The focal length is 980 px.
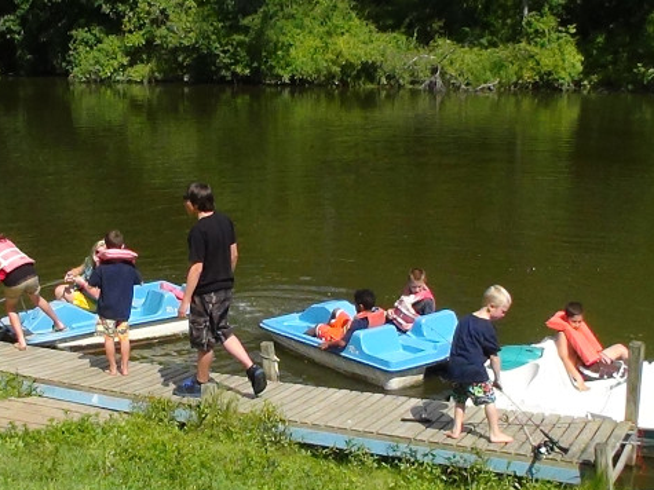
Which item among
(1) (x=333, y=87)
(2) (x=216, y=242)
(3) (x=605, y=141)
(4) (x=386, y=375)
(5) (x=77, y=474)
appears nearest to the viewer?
(5) (x=77, y=474)

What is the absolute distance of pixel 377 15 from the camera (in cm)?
4810

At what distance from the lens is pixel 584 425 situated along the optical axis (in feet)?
27.1

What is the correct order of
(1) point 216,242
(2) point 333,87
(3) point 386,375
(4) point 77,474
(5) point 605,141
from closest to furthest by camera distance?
(4) point 77,474 < (1) point 216,242 < (3) point 386,375 < (5) point 605,141 < (2) point 333,87

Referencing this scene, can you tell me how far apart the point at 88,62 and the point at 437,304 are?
125 ft

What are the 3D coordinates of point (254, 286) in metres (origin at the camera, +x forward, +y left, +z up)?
(14.37, 1.08, -0.62)

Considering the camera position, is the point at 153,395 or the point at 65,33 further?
the point at 65,33

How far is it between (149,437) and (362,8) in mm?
42981

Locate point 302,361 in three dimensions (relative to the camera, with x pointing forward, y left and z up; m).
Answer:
(11.71, 0.30, -1.40)

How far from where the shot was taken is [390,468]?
784cm

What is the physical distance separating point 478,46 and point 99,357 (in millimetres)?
36744

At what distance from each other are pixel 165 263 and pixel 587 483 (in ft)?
32.4

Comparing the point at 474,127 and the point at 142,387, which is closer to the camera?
the point at 142,387

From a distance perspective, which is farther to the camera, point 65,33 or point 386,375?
point 65,33

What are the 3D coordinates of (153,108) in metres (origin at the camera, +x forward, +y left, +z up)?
(36.84, 6.55, 5.17)

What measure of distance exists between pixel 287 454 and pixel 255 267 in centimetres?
772

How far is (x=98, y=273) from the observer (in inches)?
387

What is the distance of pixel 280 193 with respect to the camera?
2103 centimetres

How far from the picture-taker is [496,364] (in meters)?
7.64

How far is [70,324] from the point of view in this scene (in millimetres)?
12141

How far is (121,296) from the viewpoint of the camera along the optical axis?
9388 mm

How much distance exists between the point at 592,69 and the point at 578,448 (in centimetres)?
3825

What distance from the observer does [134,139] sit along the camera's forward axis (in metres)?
28.6
